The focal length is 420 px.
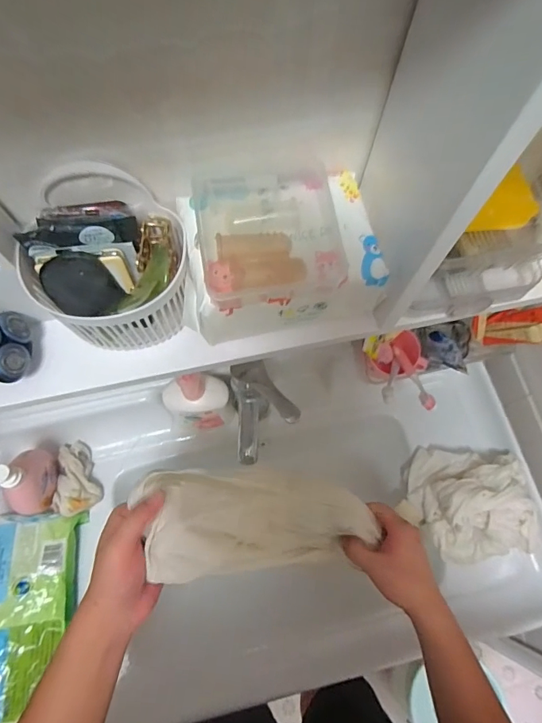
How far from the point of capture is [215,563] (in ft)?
1.426

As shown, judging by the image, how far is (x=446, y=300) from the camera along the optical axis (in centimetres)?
37.8

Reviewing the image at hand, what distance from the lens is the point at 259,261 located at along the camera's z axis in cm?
30.1

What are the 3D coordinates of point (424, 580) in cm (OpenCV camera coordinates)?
(17.0, 24.1, 46.9)

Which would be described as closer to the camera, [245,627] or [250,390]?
[250,390]

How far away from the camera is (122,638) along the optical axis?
379mm

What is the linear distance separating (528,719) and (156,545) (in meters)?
1.465

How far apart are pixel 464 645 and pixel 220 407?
0.397 metres

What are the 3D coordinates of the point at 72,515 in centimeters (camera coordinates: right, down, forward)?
(-29.2, 22.6, 62.5)

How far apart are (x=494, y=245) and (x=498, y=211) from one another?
0.027m

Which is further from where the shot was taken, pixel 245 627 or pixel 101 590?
pixel 245 627

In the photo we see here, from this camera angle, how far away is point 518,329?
599 mm

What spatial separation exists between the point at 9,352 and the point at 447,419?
2.161 ft

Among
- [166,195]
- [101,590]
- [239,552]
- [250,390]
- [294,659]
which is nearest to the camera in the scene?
[166,195]

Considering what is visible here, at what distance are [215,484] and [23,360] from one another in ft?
0.718

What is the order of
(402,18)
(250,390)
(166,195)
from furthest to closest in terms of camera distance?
(250,390) → (166,195) → (402,18)

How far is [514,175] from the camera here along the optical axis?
1.099 ft

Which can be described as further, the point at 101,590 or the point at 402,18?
the point at 101,590

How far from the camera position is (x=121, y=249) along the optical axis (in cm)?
31.4

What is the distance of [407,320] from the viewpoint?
1.284 feet

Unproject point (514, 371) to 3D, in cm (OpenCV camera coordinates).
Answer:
(39.6, 1.6, 69.2)

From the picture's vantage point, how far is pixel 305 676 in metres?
0.633

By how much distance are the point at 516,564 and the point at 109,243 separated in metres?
0.698
